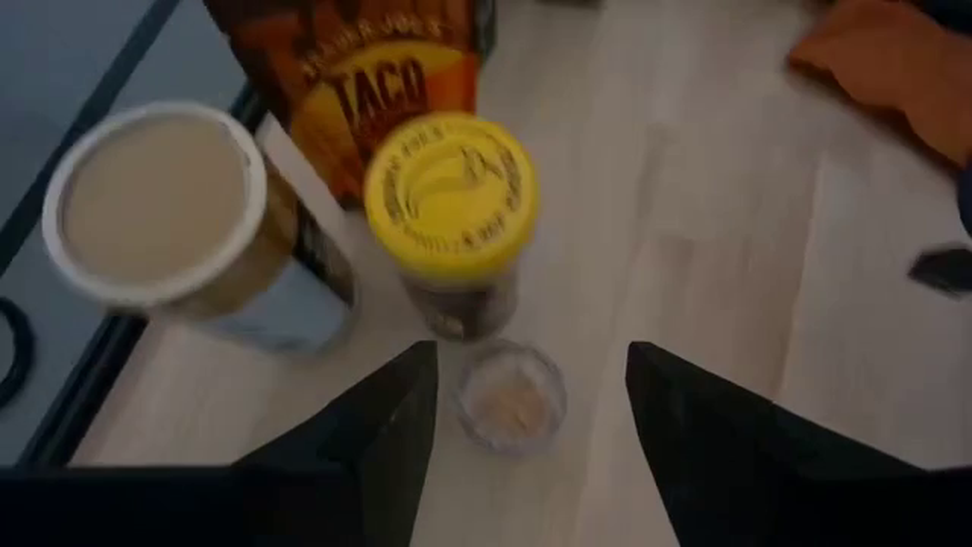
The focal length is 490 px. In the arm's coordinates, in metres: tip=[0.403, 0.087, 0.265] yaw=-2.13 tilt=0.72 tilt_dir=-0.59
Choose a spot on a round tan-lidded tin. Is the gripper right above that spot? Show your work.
Round tan-lidded tin: at (152, 198)
Spot straight below the gripper: (496, 435)
Error right in the image ≈ -0.100 m
Error up in the image ≈ 0.045 m
Image right, in the arm's axes = (cos(yaw), sin(yaw)) = (cos(-2.13), sin(-2.13)) = (-0.531, -0.848)
Image up, in the arm's axes = (-sin(yaw), cos(yaw)) = (0.848, -0.531)
Move = error right × image right + error up × image up = -0.100 × (-0.531, -0.848) + 0.045 × (0.848, -0.531) = (0.091, 0.061) m
Goal = tip + move = (0.403, 0.087) + (0.091, 0.061) = (0.494, 0.148) m
Distance to move = √(0.091² + 0.061²) = 0.110 m
Lined up (within 0.02 m)? 0.110 ≥ 0.02, so no
